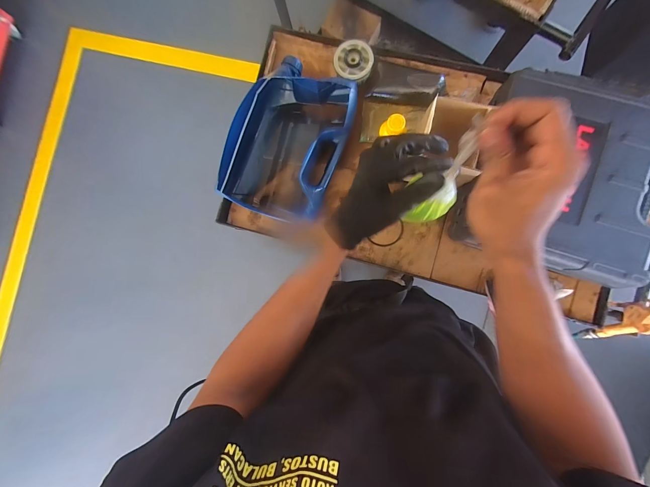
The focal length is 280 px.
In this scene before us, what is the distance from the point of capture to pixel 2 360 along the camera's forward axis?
5.050 feet

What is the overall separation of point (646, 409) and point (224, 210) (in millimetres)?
2289

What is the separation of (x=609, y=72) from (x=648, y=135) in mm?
388

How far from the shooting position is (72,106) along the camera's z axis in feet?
5.72

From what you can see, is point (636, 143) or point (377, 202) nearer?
point (377, 202)

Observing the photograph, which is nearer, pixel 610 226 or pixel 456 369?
pixel 456 369

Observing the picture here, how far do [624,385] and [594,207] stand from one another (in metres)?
1.79

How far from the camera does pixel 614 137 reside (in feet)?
1.49

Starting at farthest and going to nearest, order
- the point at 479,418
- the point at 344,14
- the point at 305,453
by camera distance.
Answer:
the point at 344,14 > the point at 479,418 > the point at 305,453

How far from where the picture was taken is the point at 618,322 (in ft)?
1.86

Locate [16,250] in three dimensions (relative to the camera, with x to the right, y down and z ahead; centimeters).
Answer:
(-171.0, 3.7, 155.4)

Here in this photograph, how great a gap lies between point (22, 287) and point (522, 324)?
89.41 inches

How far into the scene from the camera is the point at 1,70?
1.71 m

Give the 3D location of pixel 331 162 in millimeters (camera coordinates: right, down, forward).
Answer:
(12, -167, 576)

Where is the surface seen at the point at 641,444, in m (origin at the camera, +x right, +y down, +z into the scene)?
(1.668, 1.062, 1.481)

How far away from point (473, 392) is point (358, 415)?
13.8cm

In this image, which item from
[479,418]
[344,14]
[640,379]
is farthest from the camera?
[640,379]

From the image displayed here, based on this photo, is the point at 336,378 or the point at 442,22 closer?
the point at 336,378

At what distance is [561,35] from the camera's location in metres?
0.59

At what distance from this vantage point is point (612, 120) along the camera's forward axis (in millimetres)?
455

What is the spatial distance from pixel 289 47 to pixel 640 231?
75.1 centimetres

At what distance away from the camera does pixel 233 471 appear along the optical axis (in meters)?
0.19

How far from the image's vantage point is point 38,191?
1.62 meters
